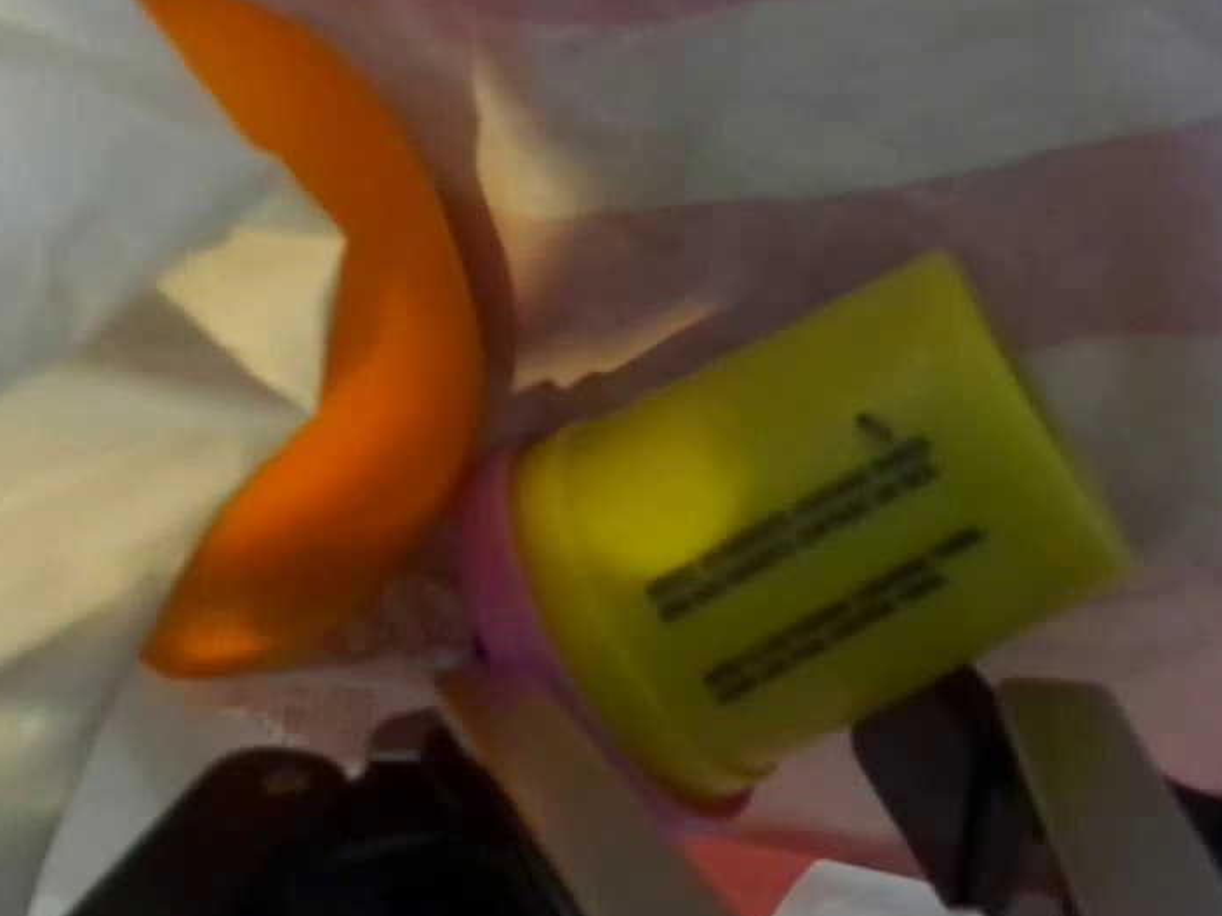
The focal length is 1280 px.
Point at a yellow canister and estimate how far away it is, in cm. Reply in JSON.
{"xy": [798, 529], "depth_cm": 12.4}
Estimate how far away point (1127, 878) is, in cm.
9.7
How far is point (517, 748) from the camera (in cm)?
12.0
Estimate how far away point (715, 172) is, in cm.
14.6
